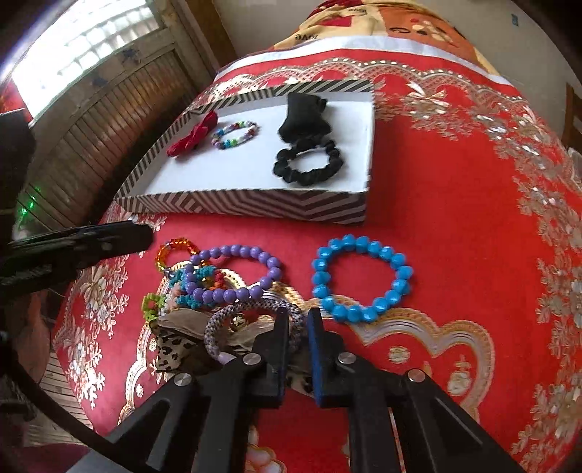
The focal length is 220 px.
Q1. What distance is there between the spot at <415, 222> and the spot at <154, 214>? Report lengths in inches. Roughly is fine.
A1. about 11 in

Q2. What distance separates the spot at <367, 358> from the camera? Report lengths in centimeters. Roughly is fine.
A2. about 12 cm

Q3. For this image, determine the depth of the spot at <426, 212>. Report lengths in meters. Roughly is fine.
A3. about 0.15 m

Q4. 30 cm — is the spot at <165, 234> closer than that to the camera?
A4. yep

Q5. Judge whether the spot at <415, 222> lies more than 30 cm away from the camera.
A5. nope

